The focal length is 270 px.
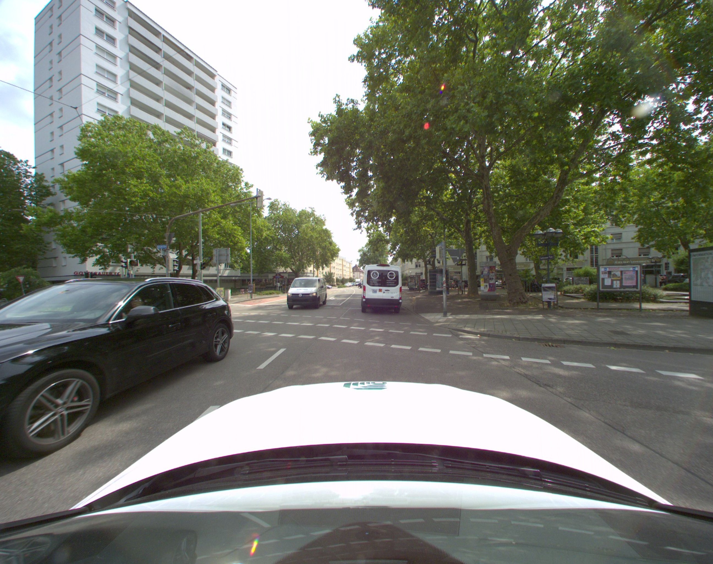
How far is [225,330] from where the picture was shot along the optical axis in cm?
573

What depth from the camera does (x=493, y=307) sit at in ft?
48.7

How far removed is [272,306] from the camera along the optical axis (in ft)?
59.7

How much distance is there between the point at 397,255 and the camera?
45384 mm

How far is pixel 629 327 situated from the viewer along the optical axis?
26.1 ft

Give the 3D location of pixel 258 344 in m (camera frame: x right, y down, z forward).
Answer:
(-2.59, 1.57, 6.69)

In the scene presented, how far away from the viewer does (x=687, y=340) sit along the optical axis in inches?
251

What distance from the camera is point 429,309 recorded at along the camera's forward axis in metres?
15.2

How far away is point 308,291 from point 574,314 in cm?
1293

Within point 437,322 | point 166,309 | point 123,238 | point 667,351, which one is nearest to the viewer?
point 166,309

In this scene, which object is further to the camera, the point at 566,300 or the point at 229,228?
the point at 229,228

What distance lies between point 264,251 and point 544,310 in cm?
5628

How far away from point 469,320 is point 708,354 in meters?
5.61

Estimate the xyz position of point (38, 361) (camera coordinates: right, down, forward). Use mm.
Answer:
(-2919, 720, 2409)

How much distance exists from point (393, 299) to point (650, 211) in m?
38.1

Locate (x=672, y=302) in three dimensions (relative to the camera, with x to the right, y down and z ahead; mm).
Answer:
(15539, 1085, 13315)

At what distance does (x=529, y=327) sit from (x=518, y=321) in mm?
1089

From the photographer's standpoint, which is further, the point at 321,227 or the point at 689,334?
the point at 321,227

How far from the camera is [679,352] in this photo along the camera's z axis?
5830 millimetres

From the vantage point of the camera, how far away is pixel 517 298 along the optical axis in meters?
15.0

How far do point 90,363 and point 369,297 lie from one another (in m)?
10.5

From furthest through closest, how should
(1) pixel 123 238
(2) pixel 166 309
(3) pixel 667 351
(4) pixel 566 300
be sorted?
(1) pixel 123 238, (4) pixel 566 300, (3) pixel 667 351, (2) pixel 166 309
